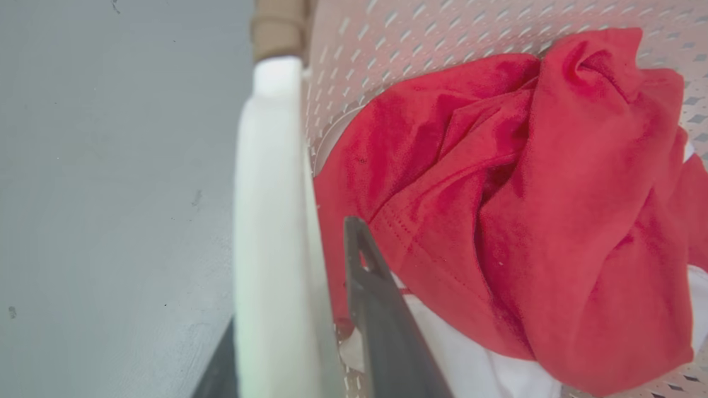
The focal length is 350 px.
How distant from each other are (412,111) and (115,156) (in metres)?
0.392

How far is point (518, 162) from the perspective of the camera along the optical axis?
0.168 metres

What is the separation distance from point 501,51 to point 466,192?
8.2 centimetres

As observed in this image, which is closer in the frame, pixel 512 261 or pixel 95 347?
pixel 512 261

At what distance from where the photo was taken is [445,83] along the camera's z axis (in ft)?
0.612

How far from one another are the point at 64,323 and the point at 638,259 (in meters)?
0.518

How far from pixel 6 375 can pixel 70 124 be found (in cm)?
29.9

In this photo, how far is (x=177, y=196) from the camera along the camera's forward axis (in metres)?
0.409

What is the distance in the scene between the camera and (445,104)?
18.5 cm

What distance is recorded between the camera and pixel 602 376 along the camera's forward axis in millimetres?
176

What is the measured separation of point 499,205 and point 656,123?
9.6cm

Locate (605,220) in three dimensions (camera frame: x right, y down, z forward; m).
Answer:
(0.115, 0.010, 0.163)

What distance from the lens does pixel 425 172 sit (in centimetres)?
17.6

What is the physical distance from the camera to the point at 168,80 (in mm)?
431

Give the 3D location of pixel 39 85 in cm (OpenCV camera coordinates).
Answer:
(-39.4, -14.4, 40.1)

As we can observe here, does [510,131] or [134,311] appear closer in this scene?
[510,131]

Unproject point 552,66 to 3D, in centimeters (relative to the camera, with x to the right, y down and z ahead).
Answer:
(9.4, -6.3, 16.9)

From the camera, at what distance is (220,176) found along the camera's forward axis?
426mm

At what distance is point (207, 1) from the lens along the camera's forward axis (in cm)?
45.1

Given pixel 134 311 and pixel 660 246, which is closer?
pixel 660 246

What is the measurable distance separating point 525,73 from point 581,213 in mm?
79
